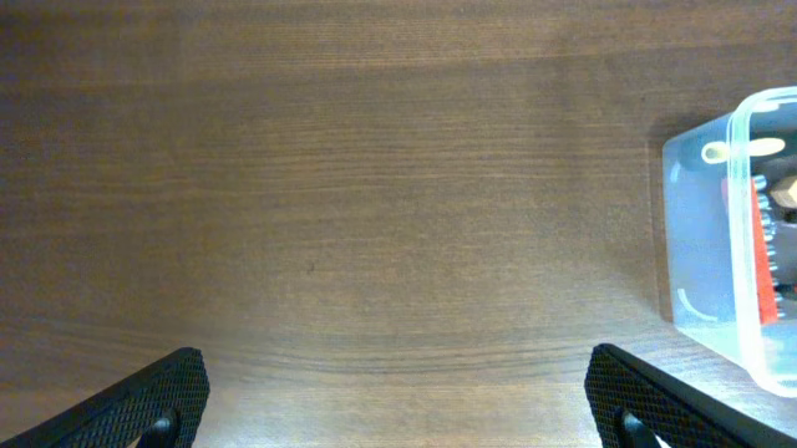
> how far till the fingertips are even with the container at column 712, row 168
approximately 8.1in
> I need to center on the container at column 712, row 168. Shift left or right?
right
